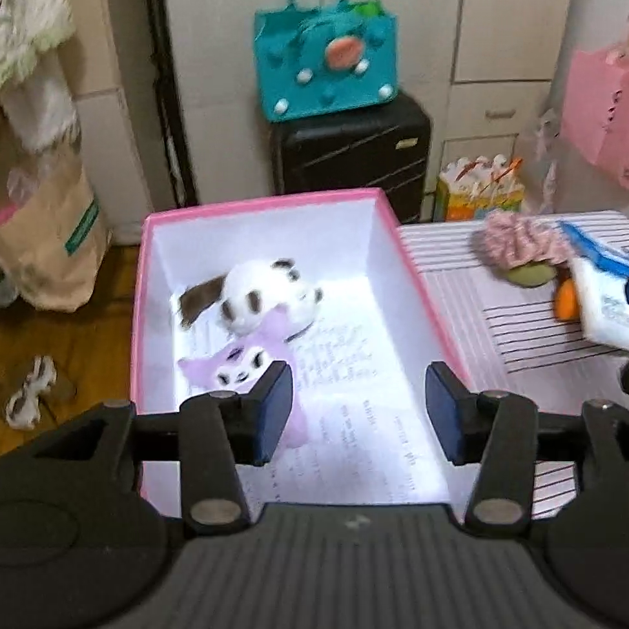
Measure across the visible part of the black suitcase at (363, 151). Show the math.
Physical size ~ 36.8 cm
Edges: (269, 140), (428, 159)
Apparent size = sqrt((428 - 269)**2 + (159 - 140)**2) = 160 px
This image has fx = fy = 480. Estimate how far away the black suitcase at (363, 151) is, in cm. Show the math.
Depth = focal length * physical size / apparent size = 480 * 36.8 / 160 = 110.4 cm
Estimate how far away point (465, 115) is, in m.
1.314
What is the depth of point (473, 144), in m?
1.399
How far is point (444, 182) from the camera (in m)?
1.419
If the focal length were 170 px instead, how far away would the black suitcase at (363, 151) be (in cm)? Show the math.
Depth = focal length * physical size / apparent size = 170 * 36.8 / 160 = 39.1 cm
